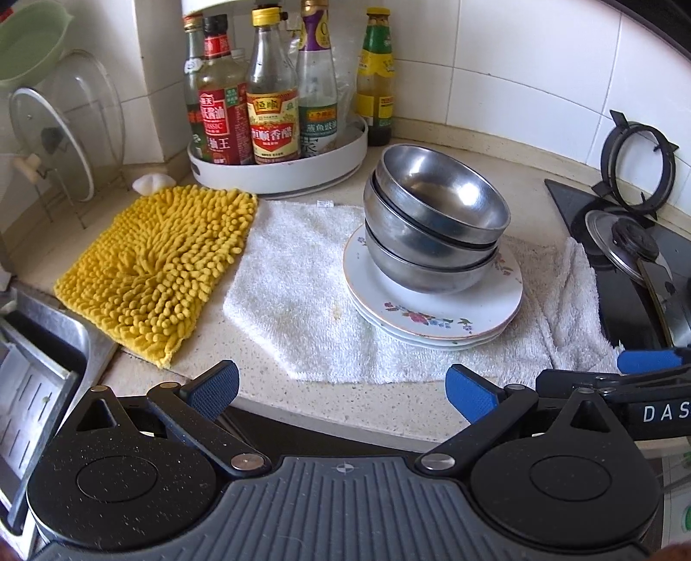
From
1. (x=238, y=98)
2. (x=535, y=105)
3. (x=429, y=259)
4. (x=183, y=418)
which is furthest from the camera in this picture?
(x=535, y=105)

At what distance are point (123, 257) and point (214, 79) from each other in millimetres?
238

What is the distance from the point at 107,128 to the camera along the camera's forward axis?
365 millimetres

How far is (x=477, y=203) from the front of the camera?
246 millimetres

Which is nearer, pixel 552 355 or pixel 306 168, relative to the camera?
pixel 552 355

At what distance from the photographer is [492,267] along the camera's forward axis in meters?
0.29

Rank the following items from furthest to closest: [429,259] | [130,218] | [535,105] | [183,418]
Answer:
[535,105] → [130,218] → [429,259] → [183,418]

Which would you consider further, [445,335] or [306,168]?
[306,168]

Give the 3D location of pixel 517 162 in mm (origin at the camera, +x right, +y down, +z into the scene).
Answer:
(345, -261, 543)

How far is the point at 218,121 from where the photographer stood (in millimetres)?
334

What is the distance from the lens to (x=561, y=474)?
0.05m

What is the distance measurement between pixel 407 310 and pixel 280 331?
0.10 meters

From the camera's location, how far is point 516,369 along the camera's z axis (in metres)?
0.24

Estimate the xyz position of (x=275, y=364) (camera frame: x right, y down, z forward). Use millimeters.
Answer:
(-56, 58, 255)

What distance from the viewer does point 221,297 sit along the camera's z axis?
301 millimetres

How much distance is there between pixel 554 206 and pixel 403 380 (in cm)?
41.4

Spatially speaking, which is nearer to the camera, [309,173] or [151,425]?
[151,425]

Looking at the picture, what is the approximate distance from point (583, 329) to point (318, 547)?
333mm

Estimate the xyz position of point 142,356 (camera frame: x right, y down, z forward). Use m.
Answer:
(-0.180, 0.057, 0.245)

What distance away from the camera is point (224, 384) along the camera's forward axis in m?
0.12

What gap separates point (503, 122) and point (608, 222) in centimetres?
27.4

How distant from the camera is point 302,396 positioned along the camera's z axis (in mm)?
237

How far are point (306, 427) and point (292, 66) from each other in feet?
1.25
